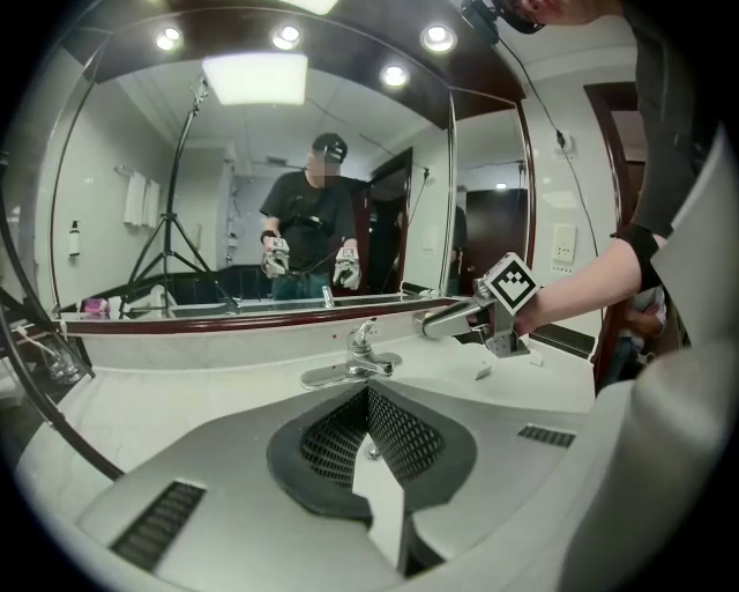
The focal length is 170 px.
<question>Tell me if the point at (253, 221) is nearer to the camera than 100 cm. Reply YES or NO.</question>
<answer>NO.</answer>
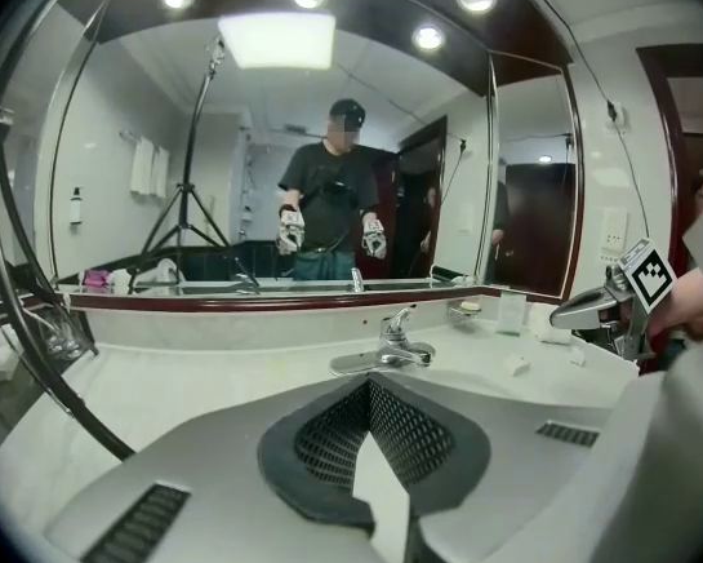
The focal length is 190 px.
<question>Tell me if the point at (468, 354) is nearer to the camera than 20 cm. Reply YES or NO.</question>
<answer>NO.</answer>
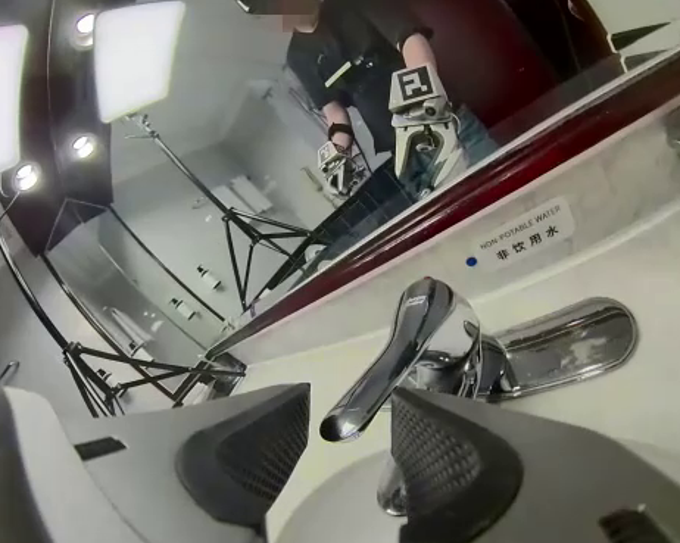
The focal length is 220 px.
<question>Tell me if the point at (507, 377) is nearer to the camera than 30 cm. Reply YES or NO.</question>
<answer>YES.</answer>
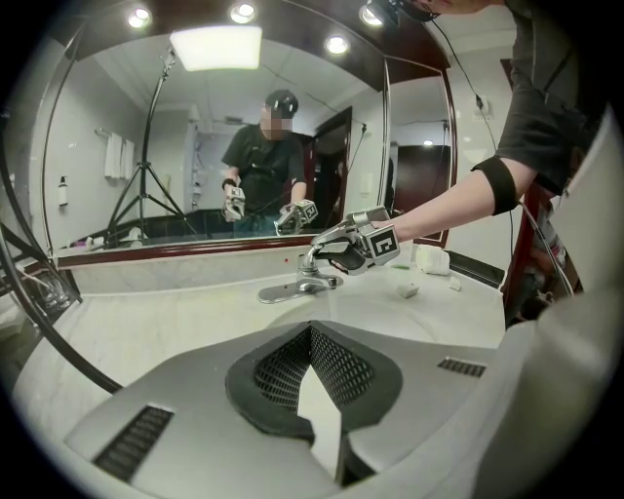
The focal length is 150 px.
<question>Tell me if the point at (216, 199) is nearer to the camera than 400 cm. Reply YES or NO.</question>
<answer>YES.</answer>
